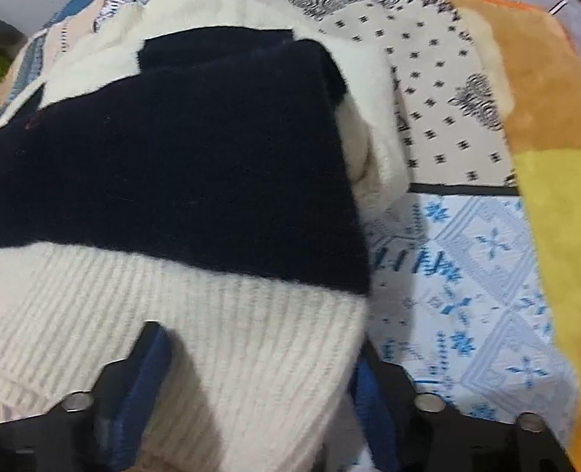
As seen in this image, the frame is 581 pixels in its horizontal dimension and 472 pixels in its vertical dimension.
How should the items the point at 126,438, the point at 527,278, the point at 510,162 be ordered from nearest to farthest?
the point at 126,438
the point at 527,278
the point at 510,162

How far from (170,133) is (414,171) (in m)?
0.142

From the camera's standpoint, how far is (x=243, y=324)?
107 mm

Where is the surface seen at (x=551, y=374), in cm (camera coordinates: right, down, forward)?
(12.2, 6.1, 12.8)

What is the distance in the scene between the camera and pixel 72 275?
0.126 metres

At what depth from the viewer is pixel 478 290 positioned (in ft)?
0.538

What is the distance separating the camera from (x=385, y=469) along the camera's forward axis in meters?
0.067

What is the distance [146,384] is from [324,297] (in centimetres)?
5.5

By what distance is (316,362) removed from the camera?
98 millimetres

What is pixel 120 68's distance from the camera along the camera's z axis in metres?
0.202

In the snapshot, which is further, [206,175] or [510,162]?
[510,162]

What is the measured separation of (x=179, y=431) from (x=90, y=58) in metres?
0.263

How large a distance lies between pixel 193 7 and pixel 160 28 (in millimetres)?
32

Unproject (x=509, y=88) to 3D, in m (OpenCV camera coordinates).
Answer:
(0.159, -0.104, 0.212)

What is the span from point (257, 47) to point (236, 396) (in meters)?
0.189

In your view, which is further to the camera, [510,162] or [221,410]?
[510,162]

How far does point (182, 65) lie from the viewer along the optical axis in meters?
0.192

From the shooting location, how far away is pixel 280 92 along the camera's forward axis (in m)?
0.116

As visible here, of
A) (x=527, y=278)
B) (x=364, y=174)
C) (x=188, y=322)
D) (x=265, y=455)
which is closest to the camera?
(x=265, y=455)

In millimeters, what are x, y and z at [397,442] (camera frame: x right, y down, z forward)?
(24, 43, 67)

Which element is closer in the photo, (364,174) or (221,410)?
(221,410)

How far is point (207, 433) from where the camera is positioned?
9.3 cm

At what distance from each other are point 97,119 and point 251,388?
121 mm
